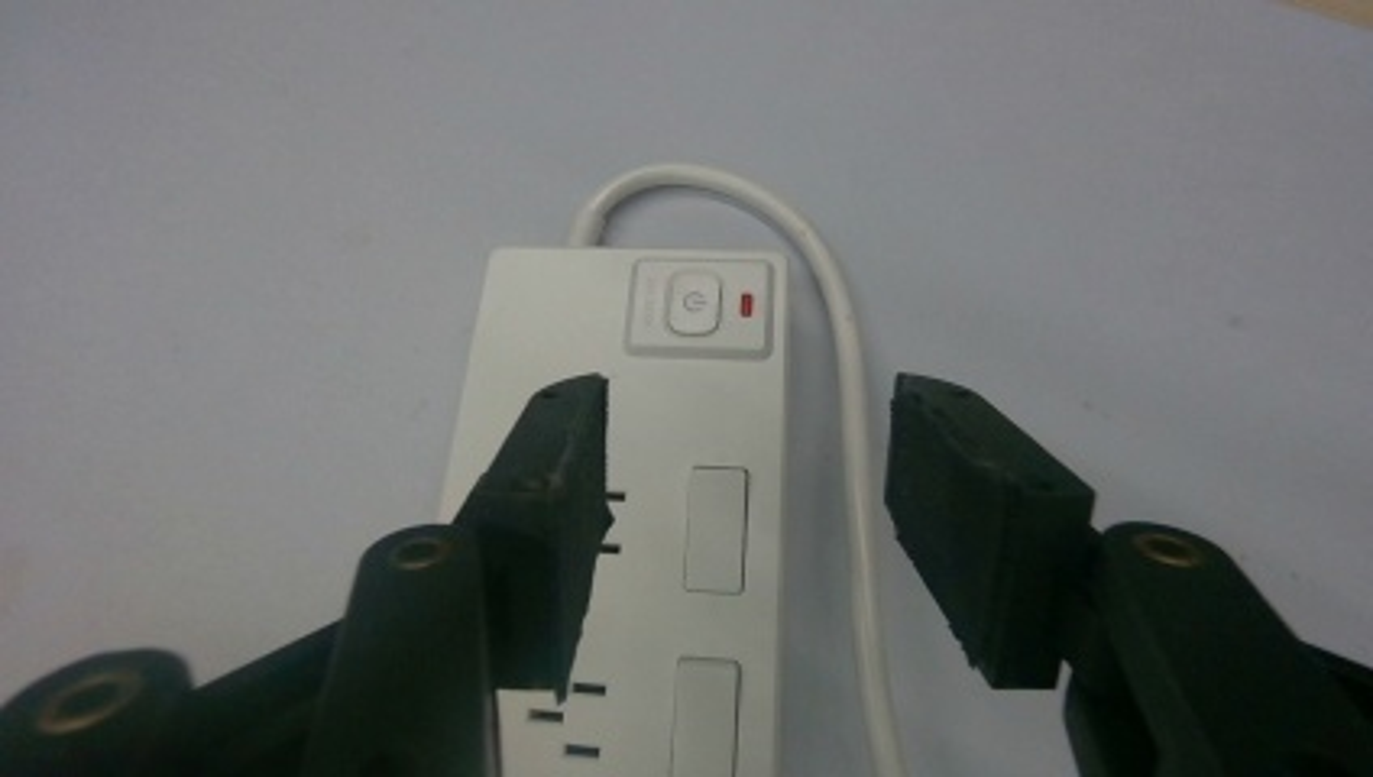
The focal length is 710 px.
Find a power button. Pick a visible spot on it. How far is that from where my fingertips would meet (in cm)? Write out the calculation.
Where the fingertips would meet: at (741, 428), depth ~ 11.2 cm
Power button: at (694, 286), depth ~ 18.6 cm
Ahead = object depth - fingertip depth = 18.6 - 11.2 = 7.4 cm
Right of the fingertips ~ -0.6 cm
Down from the fingertips ~ -3.3 cm
Total distance = sqrt(ahead**2 + right**2 + down**2) = sqrt(7.4**2 + (-0.6)**2 + (-3.3)**2) = 8.1 cm
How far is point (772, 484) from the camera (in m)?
0.169
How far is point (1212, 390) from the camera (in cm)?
19.0
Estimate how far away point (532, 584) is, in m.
0.072
